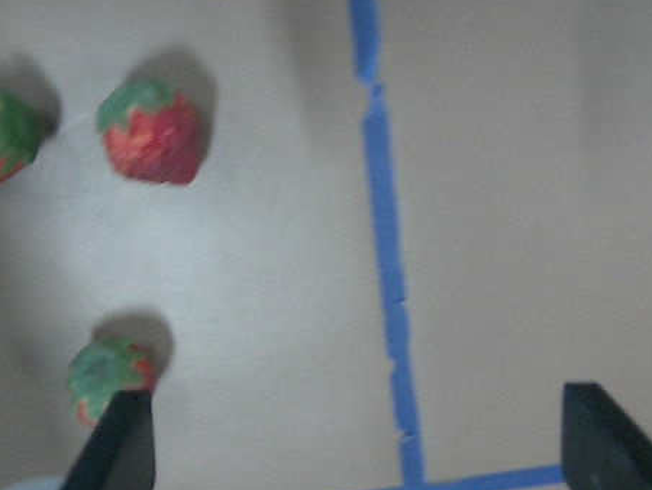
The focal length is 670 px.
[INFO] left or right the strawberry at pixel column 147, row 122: Left.
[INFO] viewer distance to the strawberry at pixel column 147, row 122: 21.0 cm.
